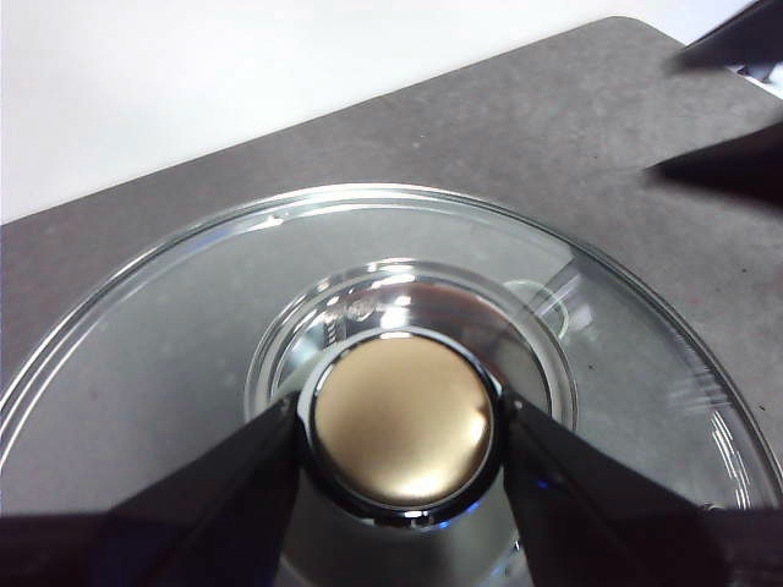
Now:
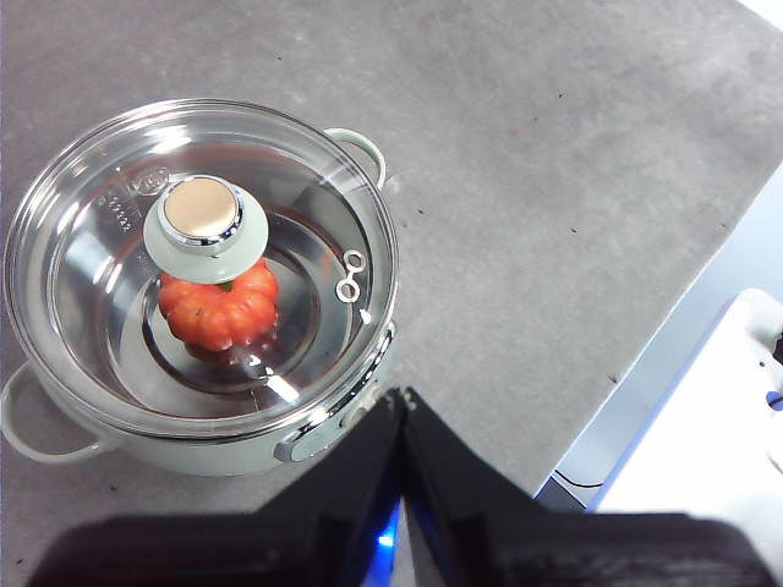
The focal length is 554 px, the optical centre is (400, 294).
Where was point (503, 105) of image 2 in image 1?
[682, 274]
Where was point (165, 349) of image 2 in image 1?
hidden
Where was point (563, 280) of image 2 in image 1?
hidden
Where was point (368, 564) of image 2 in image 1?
on the gripper
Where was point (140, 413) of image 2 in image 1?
hidden
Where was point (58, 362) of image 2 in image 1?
hidden
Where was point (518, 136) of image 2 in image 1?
[698, 304]
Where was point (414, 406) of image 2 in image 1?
on the gripper
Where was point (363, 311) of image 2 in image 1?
hidden
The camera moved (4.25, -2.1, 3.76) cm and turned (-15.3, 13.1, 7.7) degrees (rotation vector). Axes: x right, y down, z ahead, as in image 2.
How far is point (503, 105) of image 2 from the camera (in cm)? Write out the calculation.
Match in image 1: (682, 274)
Lens distortion: small
Without the rotation = (682, 274) rotated by (15.3, -13.1, -7.7) degrees = (532, 100)
Disparity in x = 532 - 503 = 29 px
Pixels from centre = 532 - 400 = 132 px
Depth = (focal length * move right - pixels from centre * move ahead) / disparity = (554 * 4.25 - 132 * 3.76) / 29 = (2354.5 - 496.32) / 29 = 1858.18 / 29 = 64.1 cm
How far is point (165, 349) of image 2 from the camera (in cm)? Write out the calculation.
Match in image 1: hidden, so can't triangulate
Depth by eye ≈ 43.9 cm
